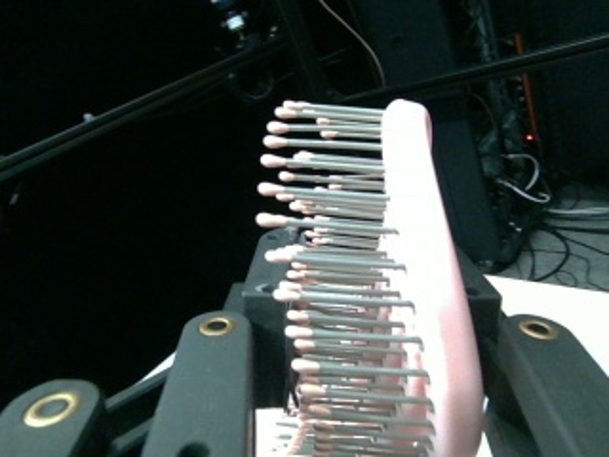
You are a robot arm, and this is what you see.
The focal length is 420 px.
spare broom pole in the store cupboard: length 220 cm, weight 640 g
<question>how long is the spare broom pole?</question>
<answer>220 cm</answer>
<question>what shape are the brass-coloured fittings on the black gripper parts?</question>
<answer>round, like rings</answer>
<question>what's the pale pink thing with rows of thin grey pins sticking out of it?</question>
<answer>it's a hairbrush.</answer>
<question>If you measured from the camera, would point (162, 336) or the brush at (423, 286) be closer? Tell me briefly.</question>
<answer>I'd say the brush at (423, 286).</answer>
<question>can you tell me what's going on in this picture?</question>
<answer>a pale pink brush with grey, round-tipped bristles is between the dark jaws of a gripper, with a dark room and some cables behind it.</answer>
